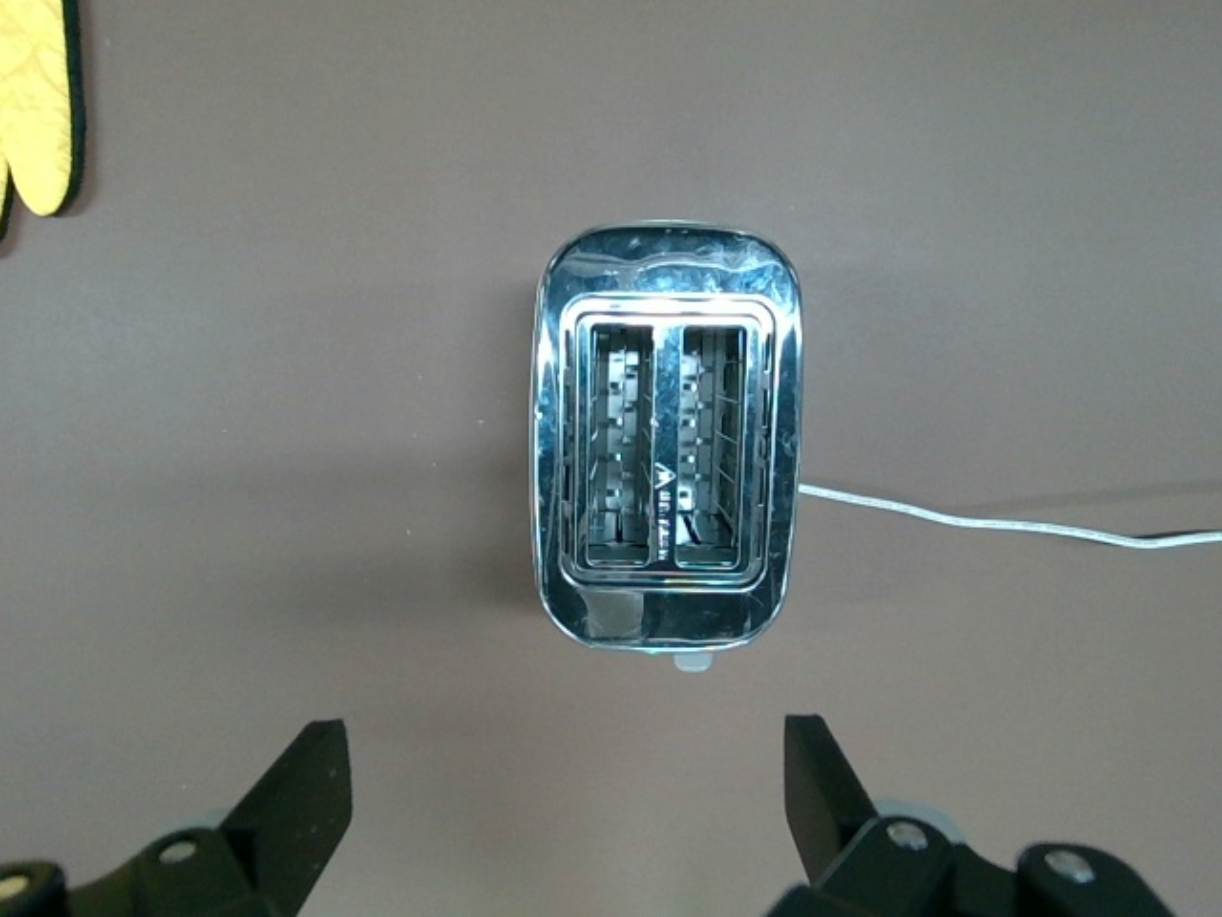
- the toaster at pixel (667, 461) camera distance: 42.1 cm.
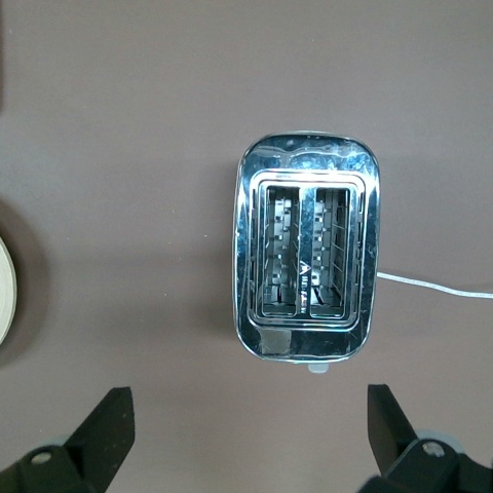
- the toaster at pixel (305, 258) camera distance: 42.0 cm.
